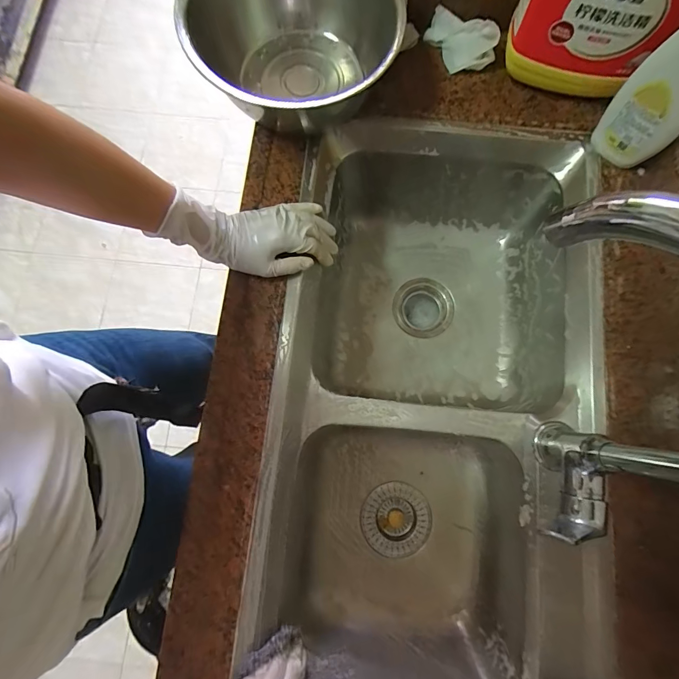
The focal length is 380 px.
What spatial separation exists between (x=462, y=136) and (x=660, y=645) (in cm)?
62.8

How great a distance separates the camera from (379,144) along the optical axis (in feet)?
1.780

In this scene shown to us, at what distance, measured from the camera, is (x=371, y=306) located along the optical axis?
26.79 inches

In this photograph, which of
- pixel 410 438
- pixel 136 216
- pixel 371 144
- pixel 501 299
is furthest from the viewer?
pixel 501 299

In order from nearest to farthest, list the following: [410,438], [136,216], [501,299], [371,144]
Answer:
[136,216], [371,144], [410,438], [501,299]

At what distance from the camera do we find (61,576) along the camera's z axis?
30.9cm

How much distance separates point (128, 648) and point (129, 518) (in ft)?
3.756

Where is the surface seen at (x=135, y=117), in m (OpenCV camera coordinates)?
(-0.845, -0.929, 1.656)

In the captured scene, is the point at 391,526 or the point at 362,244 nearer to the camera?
the point at 391,526

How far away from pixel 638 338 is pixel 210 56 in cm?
68.6

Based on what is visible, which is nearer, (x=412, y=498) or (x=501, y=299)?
(x=412, y=498)

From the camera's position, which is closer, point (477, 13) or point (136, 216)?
point (136, 216)

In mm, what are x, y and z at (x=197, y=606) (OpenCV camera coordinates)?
(-150, 286, 429)

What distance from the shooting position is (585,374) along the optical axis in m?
0.449

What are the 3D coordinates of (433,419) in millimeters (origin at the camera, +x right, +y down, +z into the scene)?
(120, 101, 477)

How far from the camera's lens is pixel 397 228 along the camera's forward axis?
71.0 centimetres

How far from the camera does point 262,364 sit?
476mm

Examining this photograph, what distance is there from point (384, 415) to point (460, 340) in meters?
0.270

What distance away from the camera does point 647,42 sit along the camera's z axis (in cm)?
40.6

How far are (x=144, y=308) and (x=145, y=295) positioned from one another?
49 millimetres

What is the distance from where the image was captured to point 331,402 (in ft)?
1.592

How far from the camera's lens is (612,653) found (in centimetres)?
38.9

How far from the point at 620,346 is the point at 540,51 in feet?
1.245
